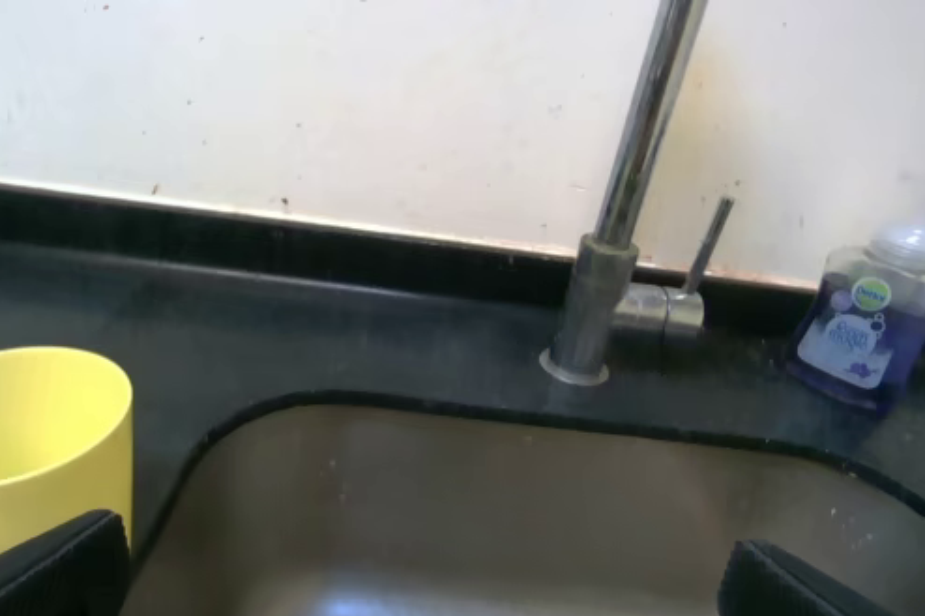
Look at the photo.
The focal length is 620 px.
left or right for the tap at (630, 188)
right

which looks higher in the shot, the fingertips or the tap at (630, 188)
the tap at (630, 188)

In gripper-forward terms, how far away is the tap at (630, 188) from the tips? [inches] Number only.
11.1

